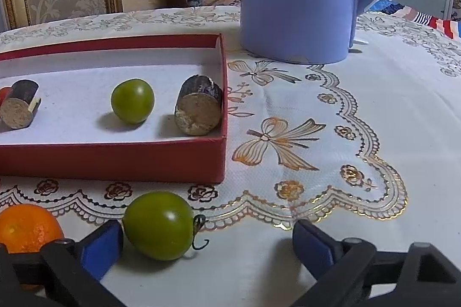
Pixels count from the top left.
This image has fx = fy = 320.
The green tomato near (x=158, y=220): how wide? 3.0 cm.
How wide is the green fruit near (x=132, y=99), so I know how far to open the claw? 3.4 cm.
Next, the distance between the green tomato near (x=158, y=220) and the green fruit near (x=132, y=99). 13.2 cm.
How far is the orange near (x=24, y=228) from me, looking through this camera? 13.1 cm.
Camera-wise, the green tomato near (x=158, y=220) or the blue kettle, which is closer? The green tomato.
